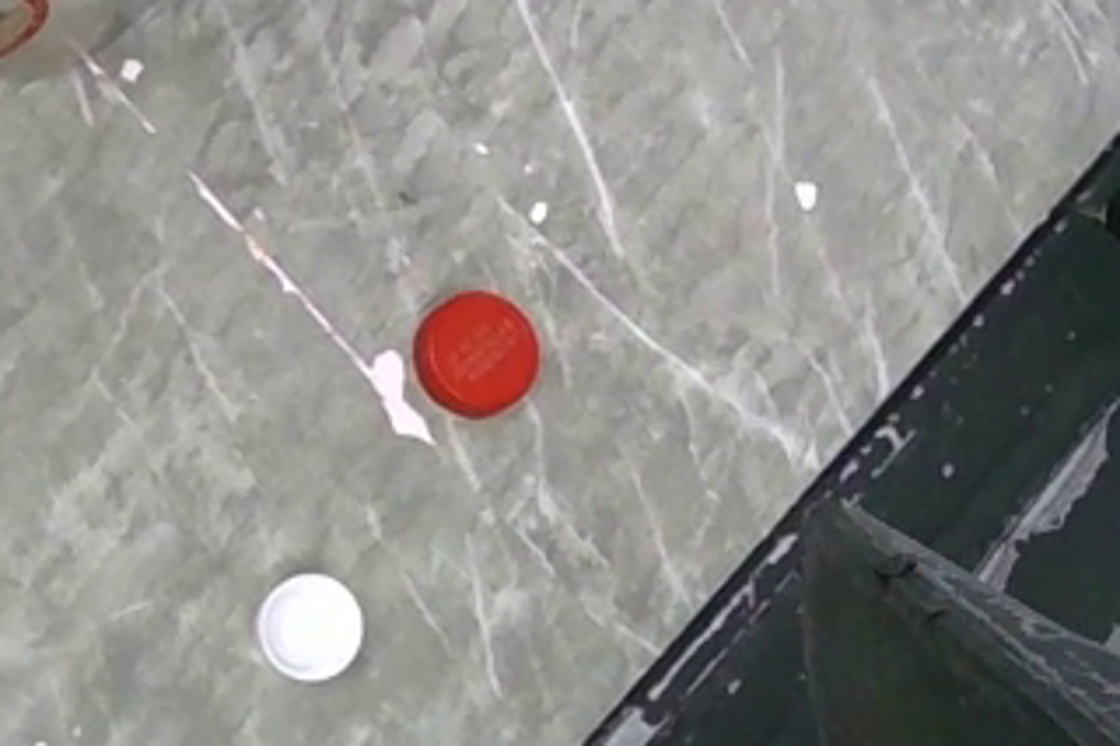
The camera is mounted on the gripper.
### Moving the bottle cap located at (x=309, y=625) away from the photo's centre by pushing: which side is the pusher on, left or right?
Right.

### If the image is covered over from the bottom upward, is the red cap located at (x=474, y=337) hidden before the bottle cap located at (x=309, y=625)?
No.

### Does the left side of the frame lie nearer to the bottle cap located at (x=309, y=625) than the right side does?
Yes.

